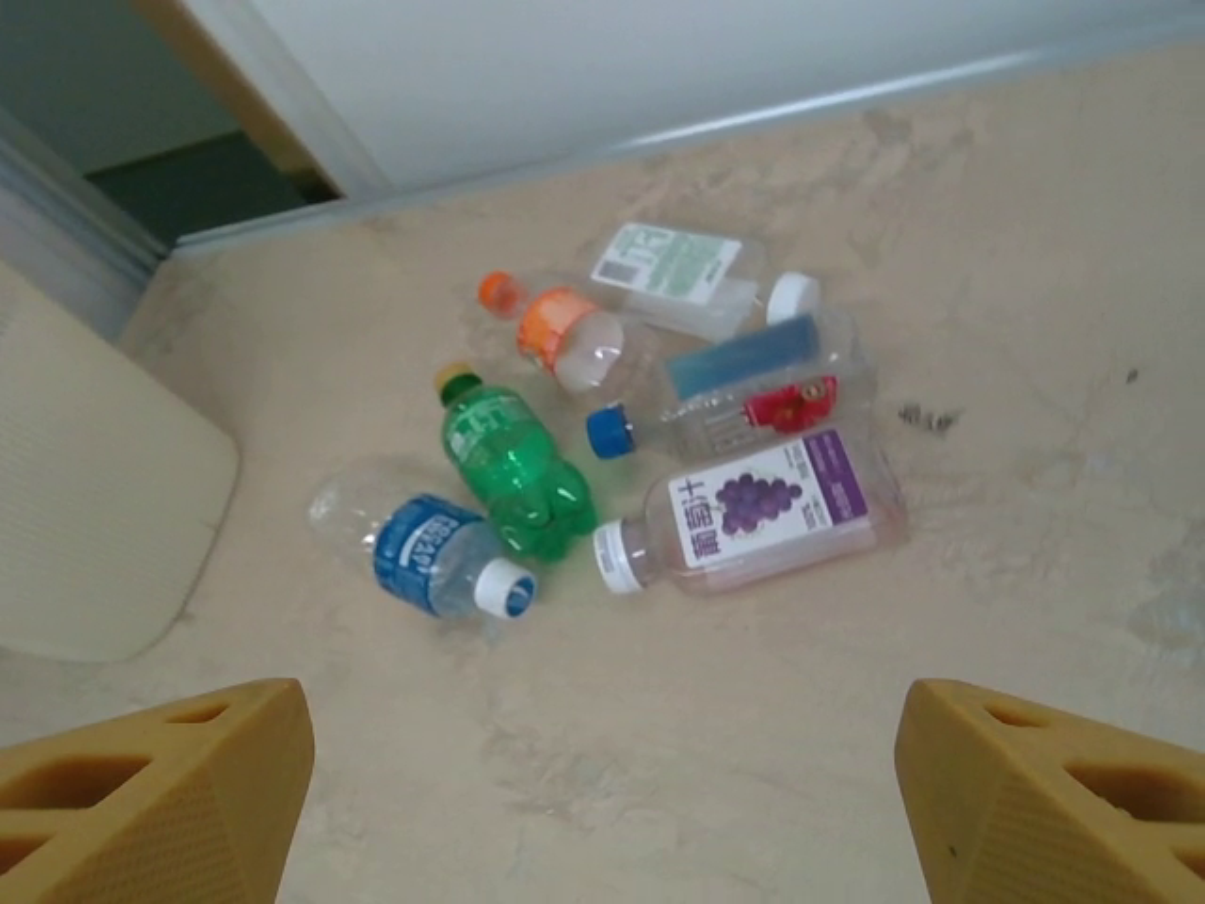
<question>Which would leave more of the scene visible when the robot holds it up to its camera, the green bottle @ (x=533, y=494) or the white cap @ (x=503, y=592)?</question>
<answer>the white cap</answer>
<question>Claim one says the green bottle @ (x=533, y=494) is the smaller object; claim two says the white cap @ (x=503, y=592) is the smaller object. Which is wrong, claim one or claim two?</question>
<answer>claim one</answer>
